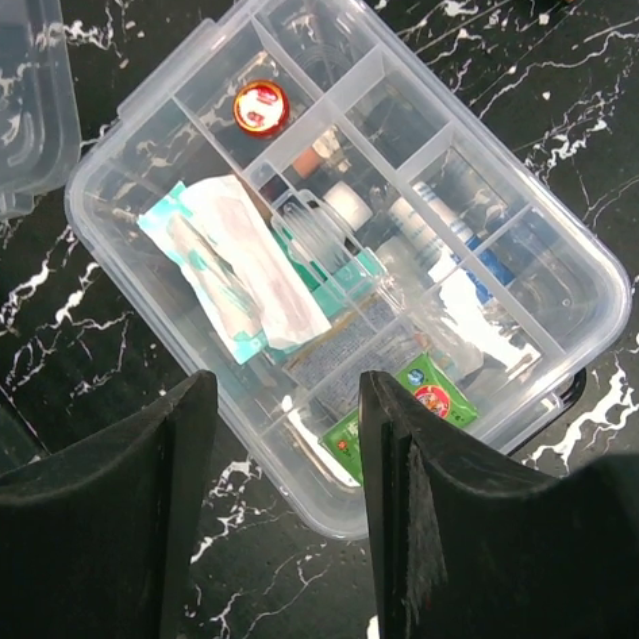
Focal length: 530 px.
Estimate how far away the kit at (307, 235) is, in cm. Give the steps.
Real span: about 22.6 cm
Edge pixels: (150, 77), (518, 448)
Apparent span = sqrt((518 - 150)^2 + (448 - 77)^2) = 523 px
Depth = focal length * real span / apparent span = 530 * 22.6 / 523 = 22.9 cm
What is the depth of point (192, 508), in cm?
11.7
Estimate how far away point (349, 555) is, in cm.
34.1
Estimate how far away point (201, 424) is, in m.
0.129
